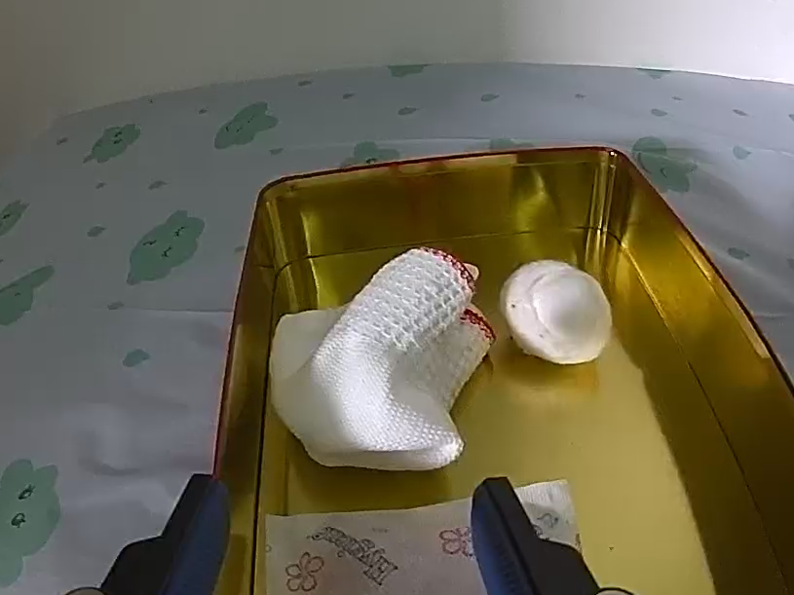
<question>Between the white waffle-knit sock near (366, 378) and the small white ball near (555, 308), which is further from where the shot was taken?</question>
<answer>The small white ball is the farther one.</answer>
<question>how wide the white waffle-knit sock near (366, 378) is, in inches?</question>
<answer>My estimate is 3.1 inches.</answer>
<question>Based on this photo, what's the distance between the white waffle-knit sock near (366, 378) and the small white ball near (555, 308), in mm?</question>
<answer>Straight line: 82 millimeters.</answer>
